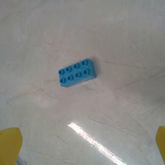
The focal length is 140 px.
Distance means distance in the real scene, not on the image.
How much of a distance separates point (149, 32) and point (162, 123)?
0.439ft

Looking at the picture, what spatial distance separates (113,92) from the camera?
0.705ft

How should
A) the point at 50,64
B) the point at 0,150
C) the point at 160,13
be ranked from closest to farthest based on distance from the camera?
the point at 0,150
the point at 160,13
the point at 50,64

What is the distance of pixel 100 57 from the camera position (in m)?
0.235

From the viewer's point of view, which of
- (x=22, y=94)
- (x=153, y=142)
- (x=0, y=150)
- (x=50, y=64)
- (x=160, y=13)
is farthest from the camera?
(x=22, y=94)

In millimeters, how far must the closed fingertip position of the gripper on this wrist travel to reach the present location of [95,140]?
138

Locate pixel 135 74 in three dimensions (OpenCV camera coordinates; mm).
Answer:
(80, -13, 203)

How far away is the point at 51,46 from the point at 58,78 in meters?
0.076

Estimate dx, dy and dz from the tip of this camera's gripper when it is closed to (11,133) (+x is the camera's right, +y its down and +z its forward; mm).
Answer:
(-48, -4, -9)

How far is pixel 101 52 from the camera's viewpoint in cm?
23.5

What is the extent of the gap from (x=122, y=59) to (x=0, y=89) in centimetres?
32.0

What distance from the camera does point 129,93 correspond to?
20.2 cm

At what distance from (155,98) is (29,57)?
28.1 cm

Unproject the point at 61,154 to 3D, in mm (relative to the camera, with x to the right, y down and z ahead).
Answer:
(-38, 131, 243)

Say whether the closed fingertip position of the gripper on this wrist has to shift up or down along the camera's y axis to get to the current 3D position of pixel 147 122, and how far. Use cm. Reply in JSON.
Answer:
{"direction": "down", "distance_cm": 2.1}

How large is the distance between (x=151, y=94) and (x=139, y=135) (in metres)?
0.061

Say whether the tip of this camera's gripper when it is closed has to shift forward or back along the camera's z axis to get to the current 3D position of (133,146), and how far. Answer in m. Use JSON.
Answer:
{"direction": "forward", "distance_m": 0.096}

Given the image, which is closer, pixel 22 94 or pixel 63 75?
pixel 63 75

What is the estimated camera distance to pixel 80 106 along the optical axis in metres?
0.239

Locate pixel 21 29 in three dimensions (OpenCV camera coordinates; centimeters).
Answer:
(-16.0, -14.0, 35.7)

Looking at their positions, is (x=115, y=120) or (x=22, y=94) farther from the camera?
(x=22, y=94)

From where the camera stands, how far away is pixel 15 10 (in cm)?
38.2

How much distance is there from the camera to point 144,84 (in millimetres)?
194

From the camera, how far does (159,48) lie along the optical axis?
19.2cm

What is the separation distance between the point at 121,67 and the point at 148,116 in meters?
0.083

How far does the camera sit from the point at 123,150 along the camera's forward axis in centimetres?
19.4
